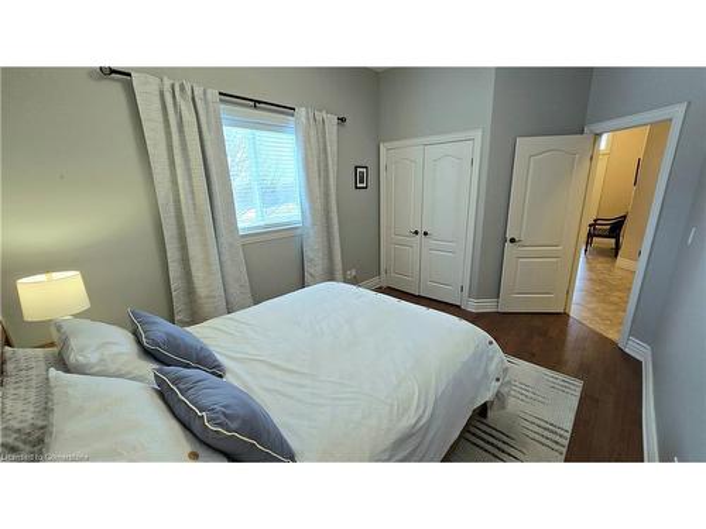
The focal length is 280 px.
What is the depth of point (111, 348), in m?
1.046
